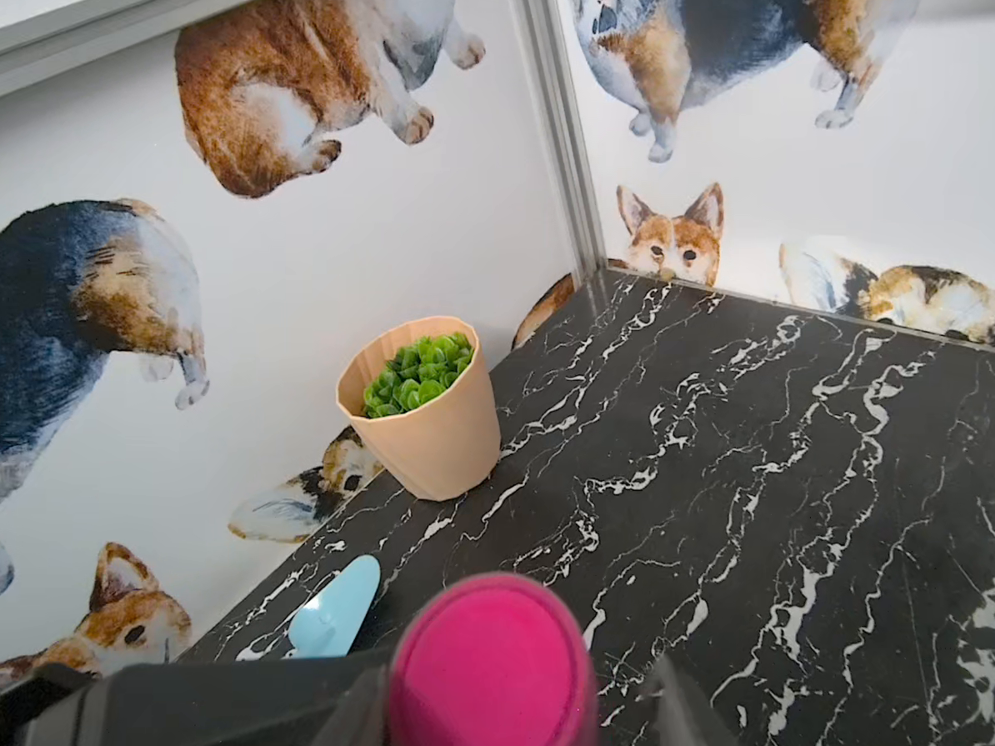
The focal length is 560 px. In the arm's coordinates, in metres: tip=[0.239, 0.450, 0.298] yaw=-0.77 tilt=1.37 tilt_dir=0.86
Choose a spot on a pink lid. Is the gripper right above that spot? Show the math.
Pink lid: at (494, 684)
Going straight down, the gripper lands at: (533, 700)
Error right in the image: about -0.002 m
Error up in the image: about -0.004 m
Image right, in the arm's axes = (cos(yaw), sin(yaw)) = (cos(-0.77), sin(-0.77)) = (0.718, -0.696)
Image up, in the arm's axes = (-sin(yaw), cos(yaw)) = (0.696, 0.718)
Move = error right * image right + error up * image up = -0.002 * (0.718, -0.696) + (-0.004) * (0.696, 0.718) = (-0.004, -0.001) m
Goal = tip + move = (0.239, 0.450) + (-0.004, -0.001) = (0.235, 0.449) m
Distance to move = sqrt((-0.004)^2 + (-0.001)^2) = 0.004 m
Lined up (within 0.02 m)? 0.004 < 0.02, so yes
